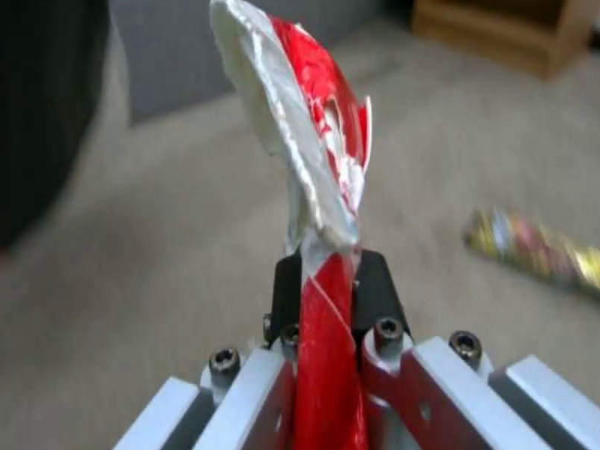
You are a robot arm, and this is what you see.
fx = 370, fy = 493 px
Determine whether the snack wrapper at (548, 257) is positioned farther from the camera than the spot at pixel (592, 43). No.
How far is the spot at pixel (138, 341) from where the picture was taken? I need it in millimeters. Roughly 374 mm.
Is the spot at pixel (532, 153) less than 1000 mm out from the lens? Yes.
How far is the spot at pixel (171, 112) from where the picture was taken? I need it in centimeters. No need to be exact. Roughly 71 cm.
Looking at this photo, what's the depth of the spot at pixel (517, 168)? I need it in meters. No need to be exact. Roughly 0.61 m.
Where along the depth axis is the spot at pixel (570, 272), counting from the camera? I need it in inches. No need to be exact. Roughly 17 in.
